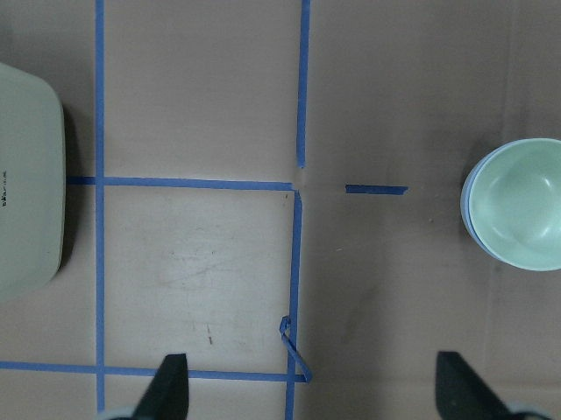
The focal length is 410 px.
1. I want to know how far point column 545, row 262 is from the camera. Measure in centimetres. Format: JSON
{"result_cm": 43.6}
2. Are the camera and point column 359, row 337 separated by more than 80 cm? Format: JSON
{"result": false}
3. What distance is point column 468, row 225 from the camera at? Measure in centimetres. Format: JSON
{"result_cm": 43.6}
